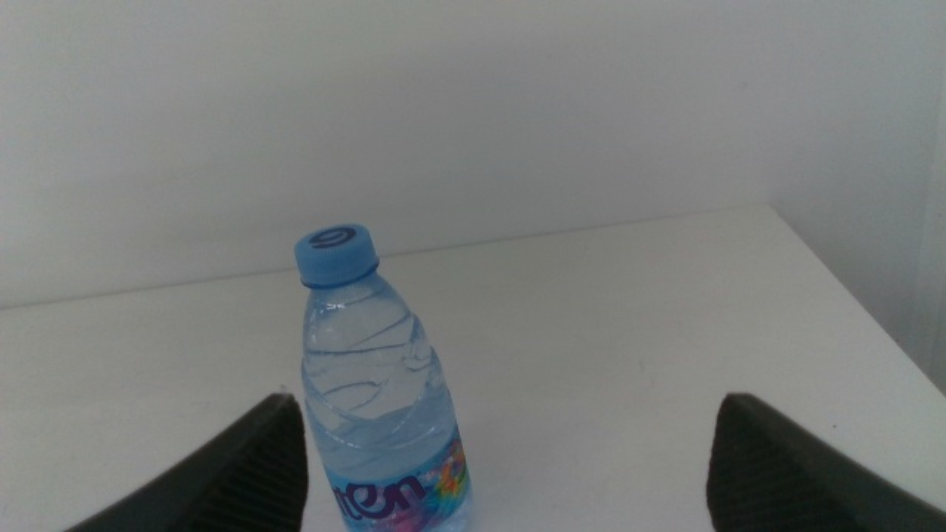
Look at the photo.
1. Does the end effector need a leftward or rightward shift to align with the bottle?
Left, as far as I can tell.
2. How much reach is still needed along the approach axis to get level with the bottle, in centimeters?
Still 14.3 cm.
